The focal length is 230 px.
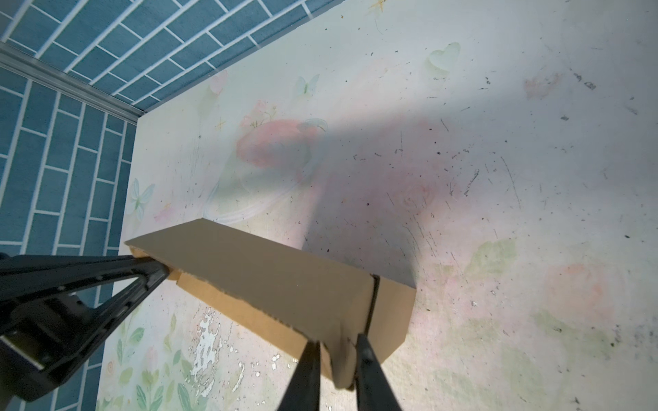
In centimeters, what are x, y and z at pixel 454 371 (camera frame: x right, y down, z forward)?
(11.6, 14.0, 22.0)

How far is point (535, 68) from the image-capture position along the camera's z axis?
0.23 metres

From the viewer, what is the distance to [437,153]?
0.26 m

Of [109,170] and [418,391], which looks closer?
[418,391]

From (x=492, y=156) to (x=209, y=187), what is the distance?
44.0 centimetres

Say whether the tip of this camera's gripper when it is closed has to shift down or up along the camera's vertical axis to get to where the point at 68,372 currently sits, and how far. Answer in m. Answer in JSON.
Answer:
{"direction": "down", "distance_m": 0.036}

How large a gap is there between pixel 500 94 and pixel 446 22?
4.52 inches

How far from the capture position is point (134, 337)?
461 millimetres

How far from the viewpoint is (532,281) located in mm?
206

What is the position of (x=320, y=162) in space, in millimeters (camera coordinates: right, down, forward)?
(-16, -67, 330)

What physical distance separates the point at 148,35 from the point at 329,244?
522 millimetres

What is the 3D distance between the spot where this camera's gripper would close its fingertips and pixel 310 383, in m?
0.03

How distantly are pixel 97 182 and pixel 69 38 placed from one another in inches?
11.07

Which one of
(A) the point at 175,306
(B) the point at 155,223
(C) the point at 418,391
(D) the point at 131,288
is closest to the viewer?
(D) the point at 131,288

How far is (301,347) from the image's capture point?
8.28 inches

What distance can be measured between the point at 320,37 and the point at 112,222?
650 mm

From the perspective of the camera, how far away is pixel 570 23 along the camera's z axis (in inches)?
8.93

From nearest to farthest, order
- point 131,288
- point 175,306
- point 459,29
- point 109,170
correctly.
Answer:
point 131,288 < point 459,29 < point 175,306 < point 109,170

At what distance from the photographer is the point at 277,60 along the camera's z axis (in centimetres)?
40.8

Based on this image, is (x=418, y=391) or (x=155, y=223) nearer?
(x=418, y=391)

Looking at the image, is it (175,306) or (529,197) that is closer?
(529,197)

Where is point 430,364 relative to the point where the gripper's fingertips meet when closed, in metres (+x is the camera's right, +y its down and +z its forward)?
(0.097, 0.090, 0.134)

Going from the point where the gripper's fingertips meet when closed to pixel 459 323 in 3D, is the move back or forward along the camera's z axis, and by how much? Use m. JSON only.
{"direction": "forward", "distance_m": 0.129}

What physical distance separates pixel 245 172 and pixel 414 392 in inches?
14.39

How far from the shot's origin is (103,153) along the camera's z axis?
0.58m

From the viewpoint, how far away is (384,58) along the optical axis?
0.31 meters

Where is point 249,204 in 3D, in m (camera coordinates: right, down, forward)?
(-0.136, -0.014, 0.380)
